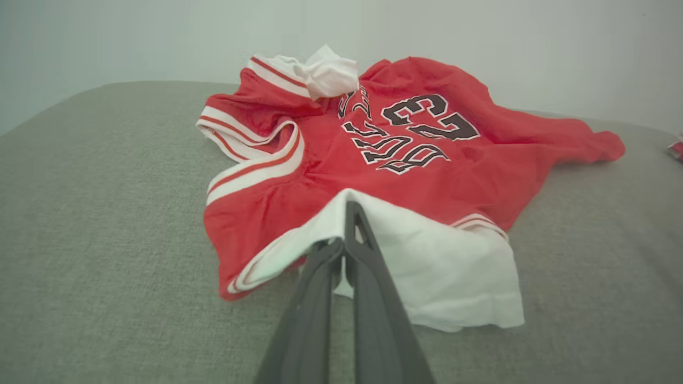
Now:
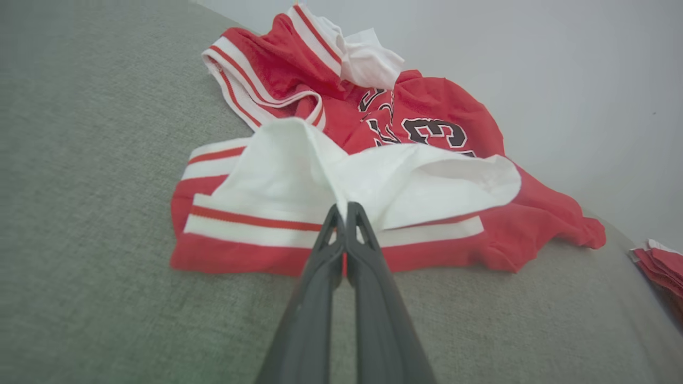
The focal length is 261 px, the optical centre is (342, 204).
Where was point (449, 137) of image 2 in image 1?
[430, 109]
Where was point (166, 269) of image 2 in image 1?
[215, 289]
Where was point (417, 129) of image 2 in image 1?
[397, 113]
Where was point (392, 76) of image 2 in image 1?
[352, 78]
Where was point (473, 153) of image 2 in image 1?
[457, 114]
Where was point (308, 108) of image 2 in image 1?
[287, 136]
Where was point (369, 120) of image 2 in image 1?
[344, 125]
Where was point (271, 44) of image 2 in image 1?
[244, 96]
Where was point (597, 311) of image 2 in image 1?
[629, 221]
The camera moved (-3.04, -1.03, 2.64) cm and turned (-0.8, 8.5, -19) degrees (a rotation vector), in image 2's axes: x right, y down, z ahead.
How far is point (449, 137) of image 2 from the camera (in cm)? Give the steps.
In image 1: (430, 109)
Lens distortion: small
With the camera's turn undone = (430, 109) rotated by (0.8, -8.5, 19) degrees = (415, 136)
Disparity in x = 415 - 449 = -34 px
Pixels from centre = 415 - 342 = 73 px
Depth = (focal length * move right - pixels from centre * move ahead) / disparity = (261 * (-3.04) - 73 * 2.64) / (-34) = (-793.44 - 192.72) / (-34) = -986.16 / (-34) = 29.0 cm
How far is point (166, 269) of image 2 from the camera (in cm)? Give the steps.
In image 1: (215, 289)
Lens distortion: small
With the camera's turn undone = (215, 289) rotated by (0.8, -8.5, 19) degrees = (141, 236)
Disparity in y = 236 - 269 = -33 px
Pixels from centre = 236 - 204 = 32 px
Depth = (focal length * move down - pixels from centre * move ahead) / disparity = (261 * (-1.03) - 32 * 2.64) / (-33) = (-268.83 - 84.48) / (-33) = -353.31 / (-33) = 10.7 cm
